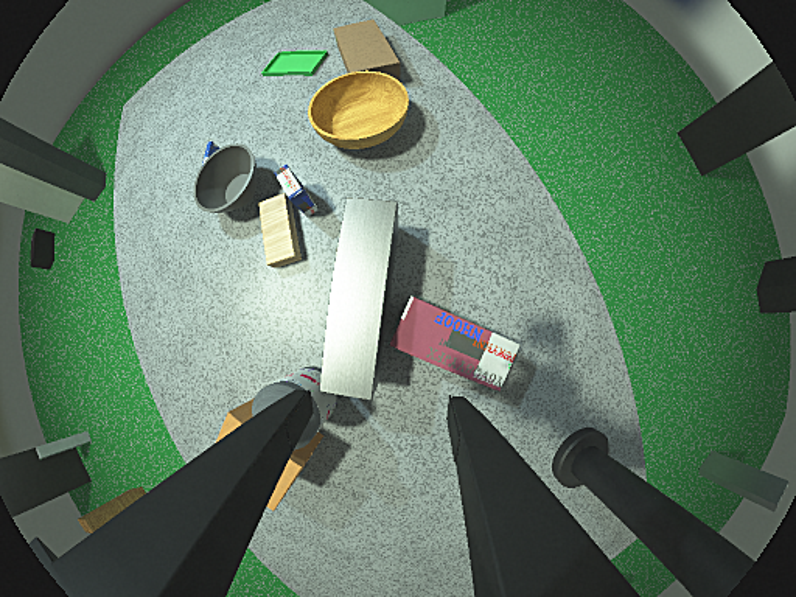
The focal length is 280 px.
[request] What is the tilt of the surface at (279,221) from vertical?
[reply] 89°
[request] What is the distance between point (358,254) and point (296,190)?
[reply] 4 inches
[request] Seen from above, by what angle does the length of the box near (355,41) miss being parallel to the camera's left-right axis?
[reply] 73°
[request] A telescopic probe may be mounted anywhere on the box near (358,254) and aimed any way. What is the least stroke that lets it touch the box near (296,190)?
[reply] 2 inches
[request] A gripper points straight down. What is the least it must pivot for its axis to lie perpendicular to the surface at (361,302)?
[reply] 0°
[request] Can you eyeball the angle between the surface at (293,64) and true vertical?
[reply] 86°
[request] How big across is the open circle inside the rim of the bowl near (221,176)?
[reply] 4 inches
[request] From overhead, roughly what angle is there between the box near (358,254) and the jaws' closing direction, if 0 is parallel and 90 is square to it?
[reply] 84°
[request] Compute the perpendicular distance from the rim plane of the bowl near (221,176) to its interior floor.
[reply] 2 inches
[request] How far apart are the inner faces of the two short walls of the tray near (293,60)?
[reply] 4 inches
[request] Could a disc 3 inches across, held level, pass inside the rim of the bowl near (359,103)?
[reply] yes
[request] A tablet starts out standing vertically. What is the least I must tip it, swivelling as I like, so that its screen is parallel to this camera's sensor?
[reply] 86°
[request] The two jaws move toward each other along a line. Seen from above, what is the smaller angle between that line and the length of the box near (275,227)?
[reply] 74°
